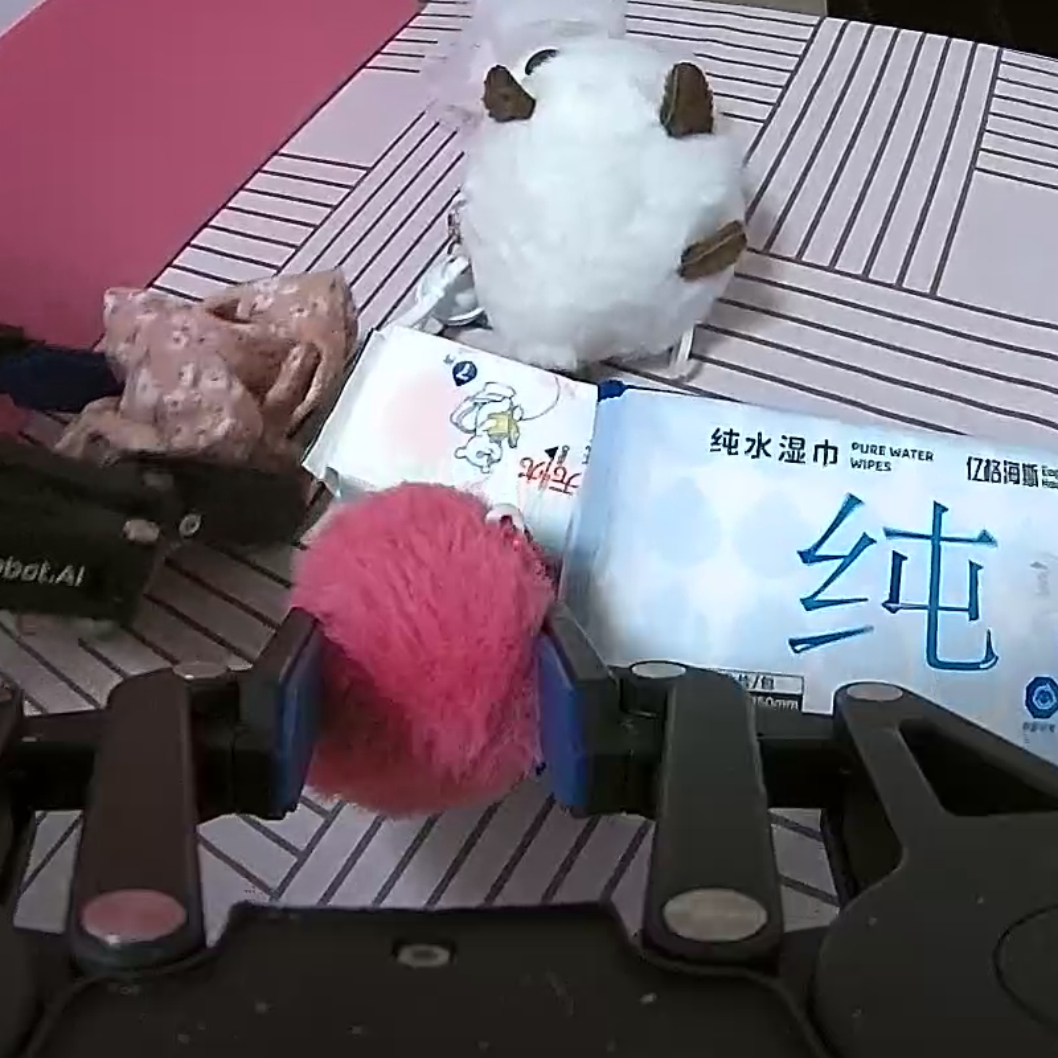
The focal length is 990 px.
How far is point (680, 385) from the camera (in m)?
0.246
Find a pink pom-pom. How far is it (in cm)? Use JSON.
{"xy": [426, 646], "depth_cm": 12.9}
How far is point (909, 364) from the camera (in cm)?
22.8
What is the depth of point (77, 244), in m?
0.310
